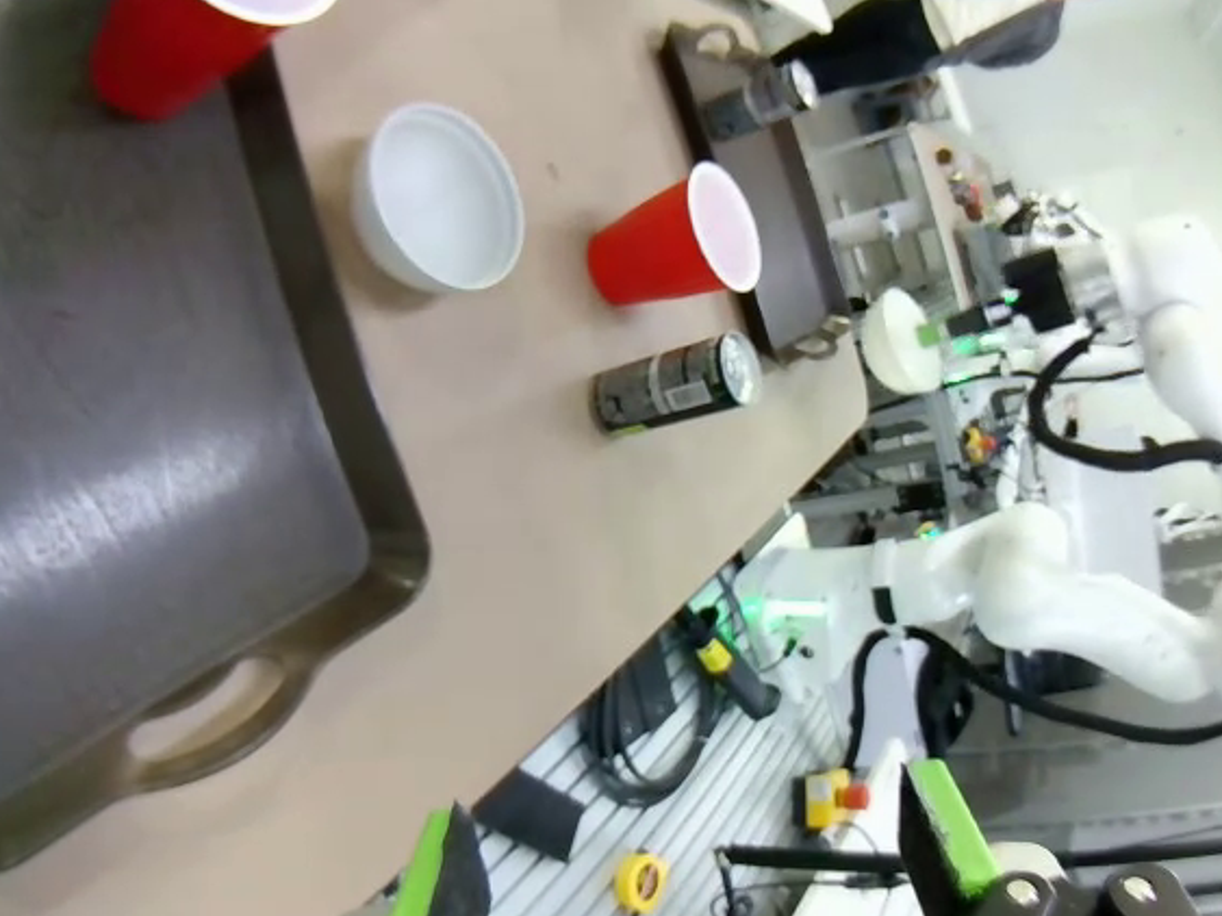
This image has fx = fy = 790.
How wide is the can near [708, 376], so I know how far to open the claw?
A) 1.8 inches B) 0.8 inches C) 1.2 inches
A
